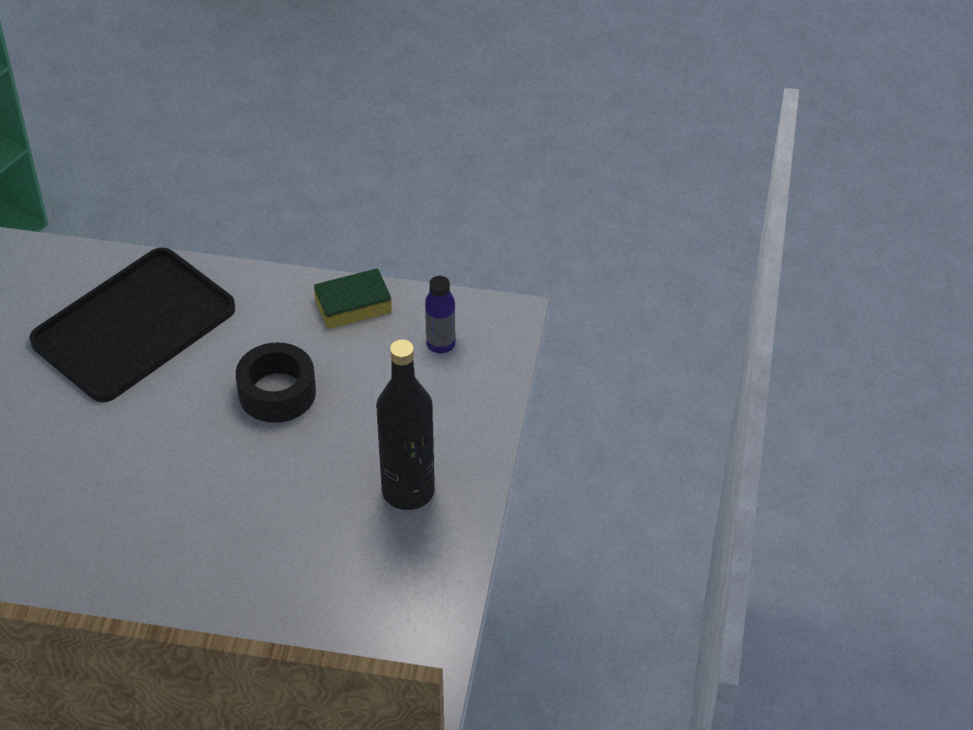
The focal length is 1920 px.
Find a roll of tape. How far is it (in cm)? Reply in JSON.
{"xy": [276, 400], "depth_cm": 278.4}
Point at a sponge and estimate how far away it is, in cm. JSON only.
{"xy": [352, 298], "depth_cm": 293.5}
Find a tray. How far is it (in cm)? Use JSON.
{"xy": [132, 324], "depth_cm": 294.2}
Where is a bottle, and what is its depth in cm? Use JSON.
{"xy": [440, 316], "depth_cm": 284.6}
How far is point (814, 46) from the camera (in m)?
4.570
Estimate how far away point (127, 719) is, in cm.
227.1
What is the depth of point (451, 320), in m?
2.866
